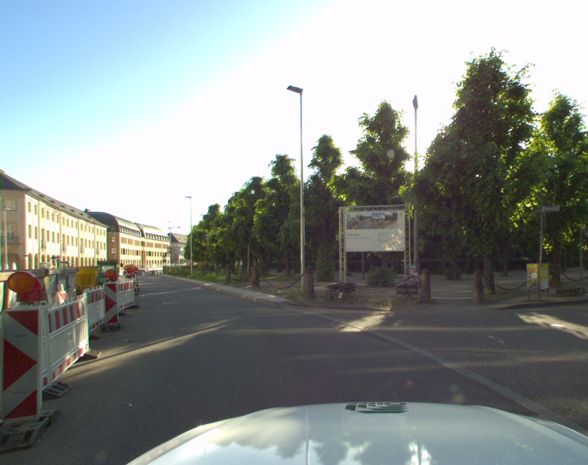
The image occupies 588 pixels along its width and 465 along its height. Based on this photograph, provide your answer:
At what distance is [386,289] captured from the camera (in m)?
17.3

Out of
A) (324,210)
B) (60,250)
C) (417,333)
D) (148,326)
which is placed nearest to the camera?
(417,333)

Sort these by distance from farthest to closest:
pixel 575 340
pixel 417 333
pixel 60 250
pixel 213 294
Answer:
1. pixel 60 250
2. pixel 213 294
3. pixel 417 333
4. pixel 575 340

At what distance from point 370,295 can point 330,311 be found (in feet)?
12.8

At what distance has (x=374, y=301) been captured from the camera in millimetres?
12864

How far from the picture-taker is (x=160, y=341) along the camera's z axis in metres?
8.28

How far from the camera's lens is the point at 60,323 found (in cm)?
1206

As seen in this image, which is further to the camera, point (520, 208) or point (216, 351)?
point (520, 208)

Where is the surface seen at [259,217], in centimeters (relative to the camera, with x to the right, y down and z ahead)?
(-246, -115, 3137)

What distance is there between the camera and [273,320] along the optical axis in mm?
10354

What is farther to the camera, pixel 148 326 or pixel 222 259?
pixel 222 259

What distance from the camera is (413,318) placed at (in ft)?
30.2

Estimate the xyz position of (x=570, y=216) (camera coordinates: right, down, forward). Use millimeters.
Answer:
(13229, -881, 15755)

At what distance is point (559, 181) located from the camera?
16.8m

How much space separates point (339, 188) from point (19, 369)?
58.0ft

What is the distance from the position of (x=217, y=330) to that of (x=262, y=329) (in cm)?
111

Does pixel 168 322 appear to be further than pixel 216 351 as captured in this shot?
Yes

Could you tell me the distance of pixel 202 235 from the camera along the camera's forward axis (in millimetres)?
64430

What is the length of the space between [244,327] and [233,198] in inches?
1458

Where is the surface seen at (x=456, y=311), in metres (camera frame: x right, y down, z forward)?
(4.92, 2.34, 10.48)

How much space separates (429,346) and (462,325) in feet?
7.63

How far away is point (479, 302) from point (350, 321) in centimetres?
543

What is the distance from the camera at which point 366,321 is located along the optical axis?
925 cm
